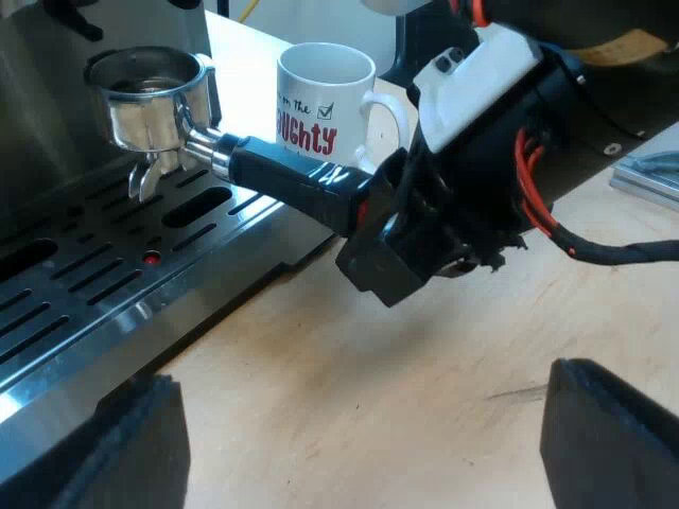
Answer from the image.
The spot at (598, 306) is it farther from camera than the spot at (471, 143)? Yes.
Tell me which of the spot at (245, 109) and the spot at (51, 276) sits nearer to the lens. The spot at (51, 276).
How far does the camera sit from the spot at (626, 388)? Around 0.101 meters.
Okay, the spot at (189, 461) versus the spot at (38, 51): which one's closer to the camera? The spot at (189, 461).
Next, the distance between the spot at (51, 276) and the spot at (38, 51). Around 0.129 meters.
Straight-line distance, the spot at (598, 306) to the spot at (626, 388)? Around 0.403 meters.
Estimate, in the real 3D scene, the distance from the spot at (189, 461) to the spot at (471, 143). Around 0.162 meters.
